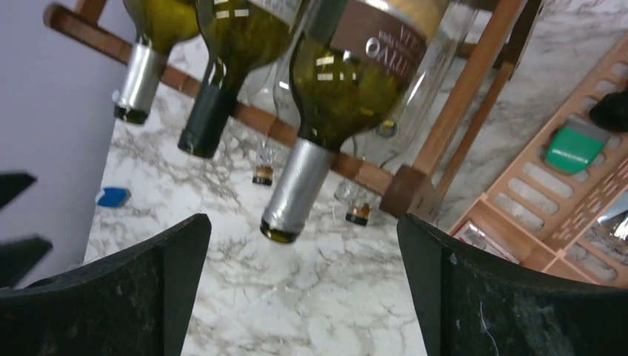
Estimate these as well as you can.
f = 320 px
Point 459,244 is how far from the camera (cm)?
About 10.3 cm from the camera.

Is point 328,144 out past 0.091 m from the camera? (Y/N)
Y

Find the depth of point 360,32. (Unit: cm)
Close to 16.1 cm.

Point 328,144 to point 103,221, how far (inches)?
About 25.9 in.

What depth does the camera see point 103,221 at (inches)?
The depth is 26.1 in.

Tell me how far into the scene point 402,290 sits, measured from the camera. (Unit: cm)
Somewhere near 41.6 cm.

